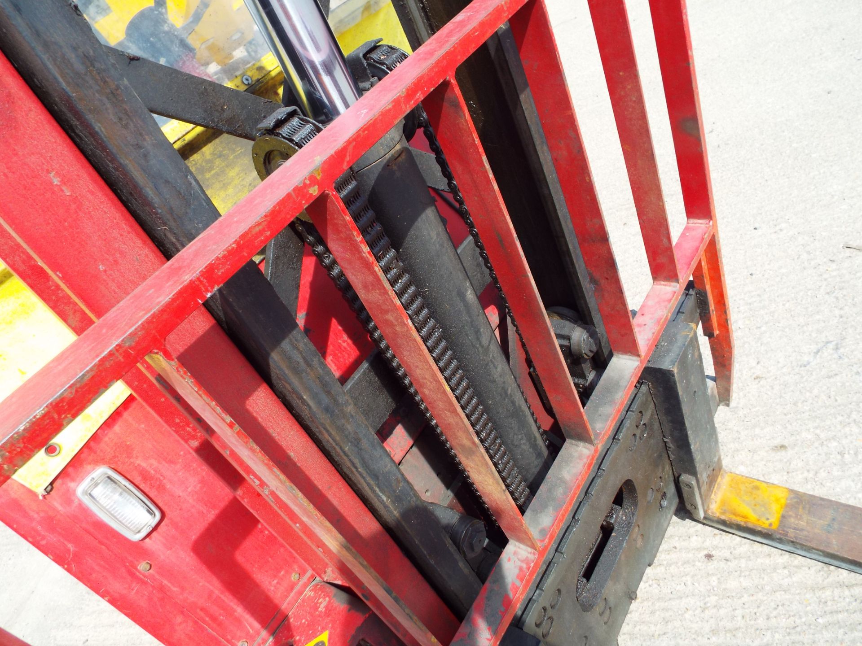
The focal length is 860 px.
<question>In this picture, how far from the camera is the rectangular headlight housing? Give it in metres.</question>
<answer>1.43 m</answer>
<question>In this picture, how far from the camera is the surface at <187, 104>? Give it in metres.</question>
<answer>1.44 m</answer>
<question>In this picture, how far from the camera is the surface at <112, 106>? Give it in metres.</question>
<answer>1.18 m</answer>
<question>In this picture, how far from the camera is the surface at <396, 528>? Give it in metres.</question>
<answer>1.54 m</answer>
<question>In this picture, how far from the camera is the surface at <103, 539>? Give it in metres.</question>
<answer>1.43 m</answer>
